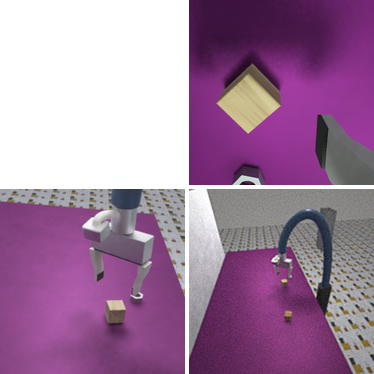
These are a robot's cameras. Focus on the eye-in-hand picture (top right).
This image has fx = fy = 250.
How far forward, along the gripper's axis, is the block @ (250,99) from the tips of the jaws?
Roughly 45 millimeters.

